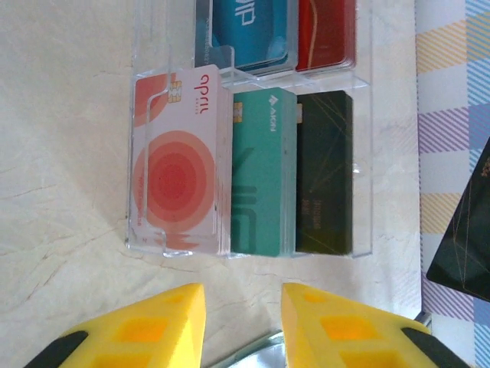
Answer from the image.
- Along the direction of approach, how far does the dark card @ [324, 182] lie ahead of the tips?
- ~70 mm
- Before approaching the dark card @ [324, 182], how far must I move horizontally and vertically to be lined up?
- right 42 mm, up 7 mm
